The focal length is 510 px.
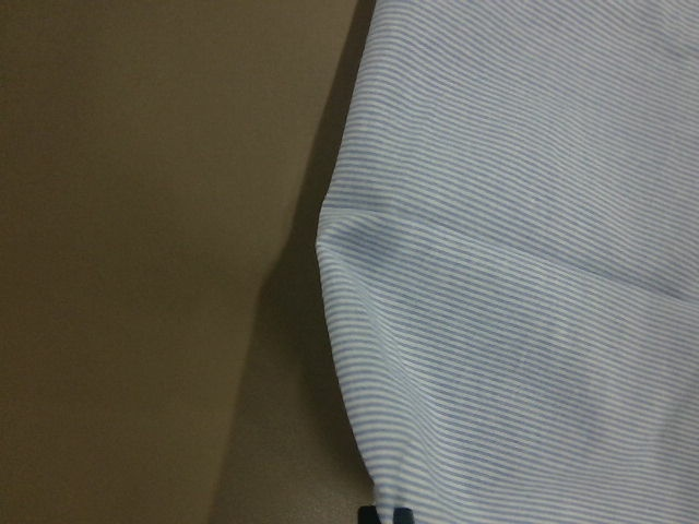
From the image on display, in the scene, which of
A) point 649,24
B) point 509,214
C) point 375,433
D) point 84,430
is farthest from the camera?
point 649,24

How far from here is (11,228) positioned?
0.586 feet

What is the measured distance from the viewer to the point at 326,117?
0.667ft

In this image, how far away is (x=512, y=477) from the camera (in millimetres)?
204

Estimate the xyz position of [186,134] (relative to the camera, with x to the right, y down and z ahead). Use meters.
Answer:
(-0.062, -0.049, 0.192)

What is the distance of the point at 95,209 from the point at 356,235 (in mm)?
96

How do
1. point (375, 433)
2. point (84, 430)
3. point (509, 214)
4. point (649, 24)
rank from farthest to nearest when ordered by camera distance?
point (649, 24)
point (509, 214)
point (84, 430)
point (375, 433)

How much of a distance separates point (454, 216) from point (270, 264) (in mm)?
76

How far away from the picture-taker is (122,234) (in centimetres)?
18.6

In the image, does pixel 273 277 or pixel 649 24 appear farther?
pixel 649 24

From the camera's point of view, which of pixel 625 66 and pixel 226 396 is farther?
pixel 625 66

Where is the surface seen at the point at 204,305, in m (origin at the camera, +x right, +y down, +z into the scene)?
(-0.055, 0.015, 0.192)

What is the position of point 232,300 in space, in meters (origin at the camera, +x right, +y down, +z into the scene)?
(-0.045, 0.014, 0.194)

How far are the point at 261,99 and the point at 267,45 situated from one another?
22 mm

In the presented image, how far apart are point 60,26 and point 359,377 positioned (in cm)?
16.5

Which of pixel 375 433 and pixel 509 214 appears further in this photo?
pixel 509 214

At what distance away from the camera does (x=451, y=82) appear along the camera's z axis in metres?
0.209

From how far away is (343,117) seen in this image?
0.671 feet

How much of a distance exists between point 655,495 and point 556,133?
0.165 metres

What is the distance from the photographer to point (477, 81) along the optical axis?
21.2 centimetres

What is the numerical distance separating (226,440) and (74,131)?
12.7cm

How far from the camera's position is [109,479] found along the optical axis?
0.607 ft

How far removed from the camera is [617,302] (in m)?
0.222
